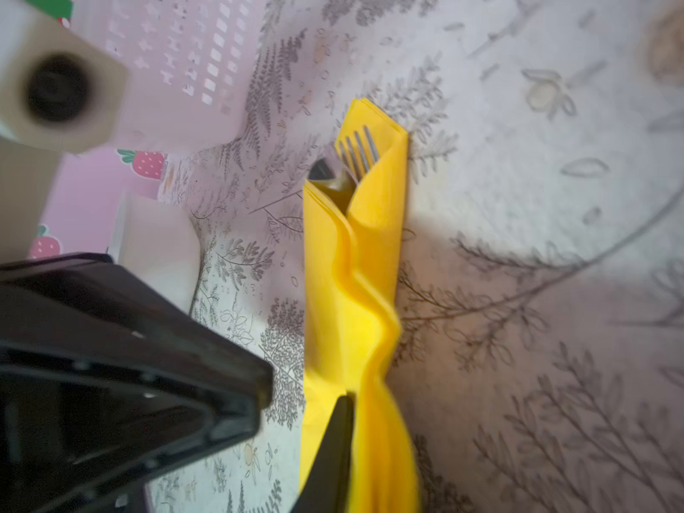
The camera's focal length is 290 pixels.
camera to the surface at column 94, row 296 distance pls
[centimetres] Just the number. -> 10.3
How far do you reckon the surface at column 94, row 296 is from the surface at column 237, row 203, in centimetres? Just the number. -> 15.3
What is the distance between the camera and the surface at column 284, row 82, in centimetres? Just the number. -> 20.5
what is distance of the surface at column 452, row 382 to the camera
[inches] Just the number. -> 3.4
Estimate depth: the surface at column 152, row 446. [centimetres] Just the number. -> 8.9
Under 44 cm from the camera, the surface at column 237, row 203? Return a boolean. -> true
